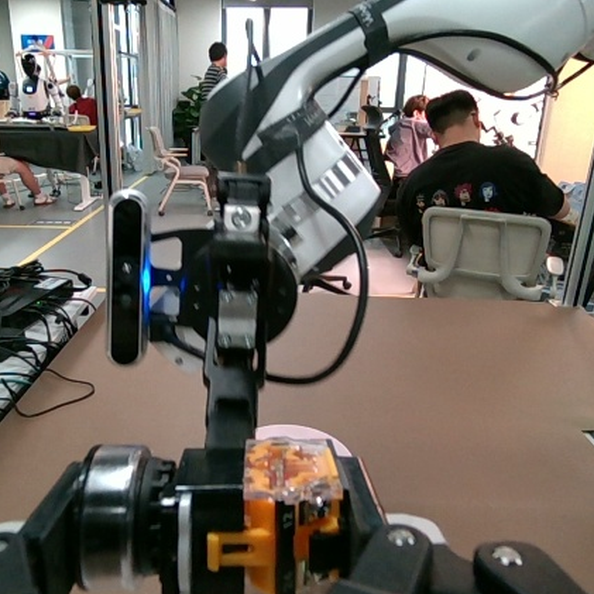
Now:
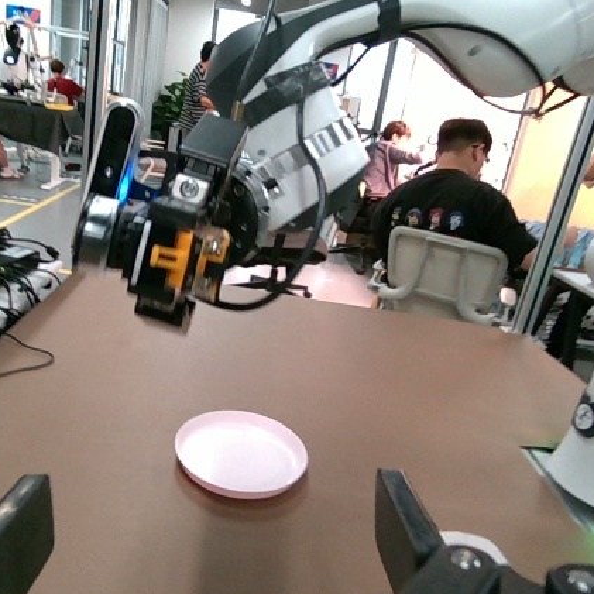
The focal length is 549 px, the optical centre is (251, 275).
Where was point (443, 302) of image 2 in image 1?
[487, 279]
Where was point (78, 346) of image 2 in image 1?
[117, 373]
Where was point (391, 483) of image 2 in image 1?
on the gripper
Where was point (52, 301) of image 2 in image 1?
[88, 330]
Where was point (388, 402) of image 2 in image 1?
[437, 397]
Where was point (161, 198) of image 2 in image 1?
moved
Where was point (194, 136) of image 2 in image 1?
moved
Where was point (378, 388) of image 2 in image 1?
[425, 383]
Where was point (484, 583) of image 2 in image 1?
on the gripper
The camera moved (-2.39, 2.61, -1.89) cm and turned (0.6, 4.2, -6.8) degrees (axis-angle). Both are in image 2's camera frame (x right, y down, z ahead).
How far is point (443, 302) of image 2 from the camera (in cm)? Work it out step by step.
Match in image 1: (487, 279)
Lens distortion: small
Corrected for the turn = (487, 279) rotated by (-0.6, -4.2, 6.8) degrees = (438, 309)
Shift in y = 309 - 302 = 7 px, too small to triangulate
Depth by eye ~ 217.3 cm
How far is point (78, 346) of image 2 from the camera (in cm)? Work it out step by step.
Match in image 1: (117, 373)
Lens distortion: small
Corrected for the turn = (117, 373) rotated by (-0.6, -4.2, 6.8) degrees = (62, 362)
Shift in x = 62 - 78 = -16 px
Pixels from centre = 62 - 251 = -189 px
Depth = (focal length * move right - pixels from centre * move ahead) / shift = (549 * (-2.39) - (-189) * (-1.89)) / (-16) = (-1312.11 - 357.21) / (-16) = -1669.32 / (-16) = 104.3 cm
